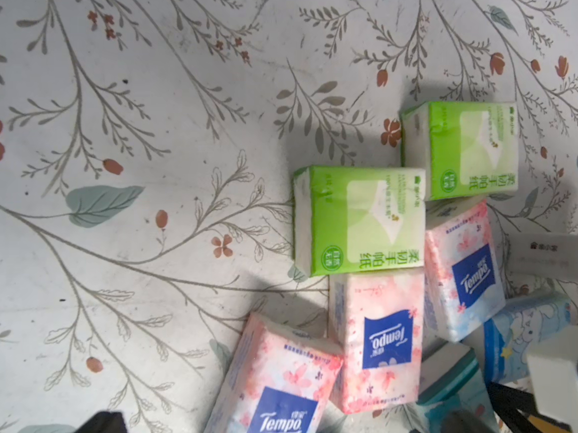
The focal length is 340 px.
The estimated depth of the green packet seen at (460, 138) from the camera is 195 millimetres.
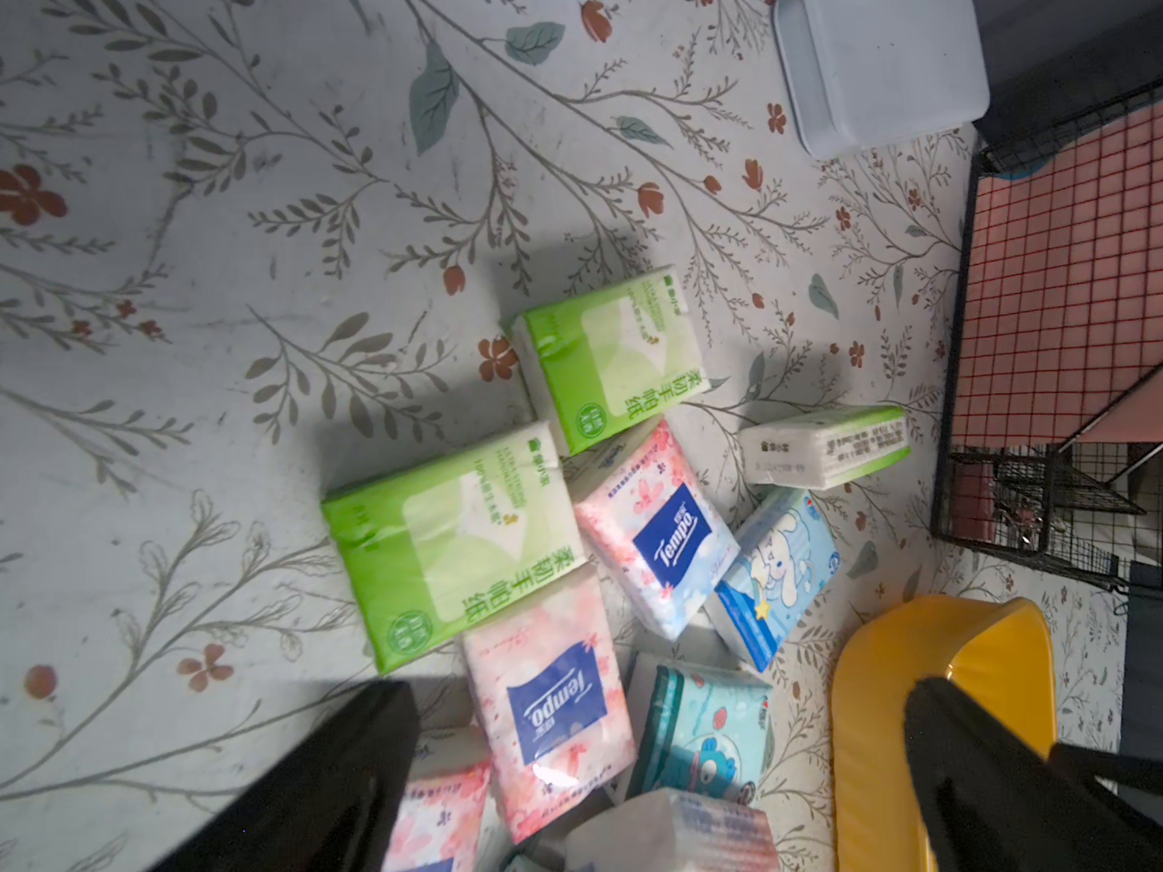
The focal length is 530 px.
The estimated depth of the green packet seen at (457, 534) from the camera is 167 millimetres.
